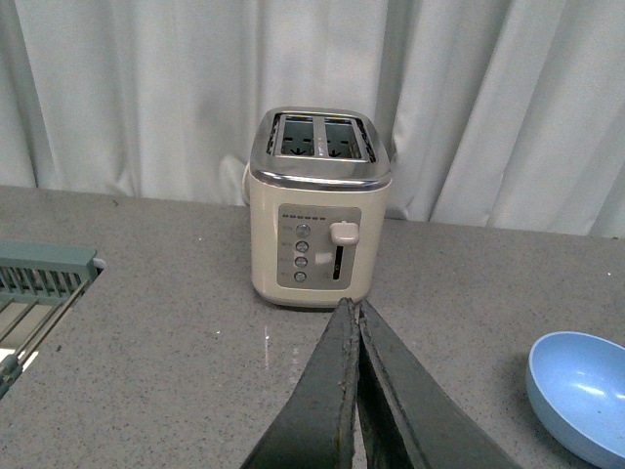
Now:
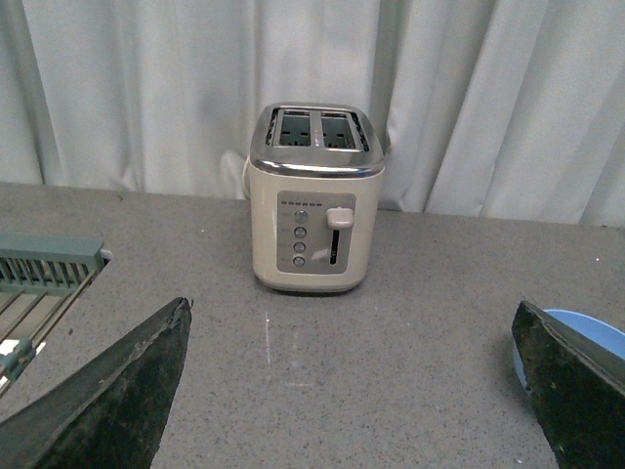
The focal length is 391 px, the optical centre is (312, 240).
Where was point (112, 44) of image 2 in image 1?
[108, 44]
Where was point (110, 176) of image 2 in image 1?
[106, 180]
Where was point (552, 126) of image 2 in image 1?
[564, 135]
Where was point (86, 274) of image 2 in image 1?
[78, 283]
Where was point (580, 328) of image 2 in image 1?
[596, 352]
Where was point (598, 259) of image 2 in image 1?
[609, 273]
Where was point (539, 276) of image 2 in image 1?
[549, 290]
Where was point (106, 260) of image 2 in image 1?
[100, 269]
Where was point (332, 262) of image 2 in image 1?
[335, 277]
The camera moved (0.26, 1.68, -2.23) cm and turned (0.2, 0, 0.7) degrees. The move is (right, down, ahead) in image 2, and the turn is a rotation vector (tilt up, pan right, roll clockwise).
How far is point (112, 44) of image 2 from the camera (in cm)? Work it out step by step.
Match in image 1: (108, 44)
Lens distortion: small
Without the rotation = (108, 44) rotated by (-0.2, 0, -0.7) degrees = (106, 48)
Parallax in x = 106 − 112 = -6 px, too small to triangulate
Estimated depth ≈ 58.9 cm
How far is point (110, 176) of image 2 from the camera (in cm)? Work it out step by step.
Match in image 1: (106, 180)
Lens distortion: small
Without the rotation = (106, 180) rotated by (-0.2, 0, -0.7) degrees = (105, 184)
Parallax in y = 184 − 176 = 8 px, too small to triangulate
Estimated depth ≈ 69.5 cm
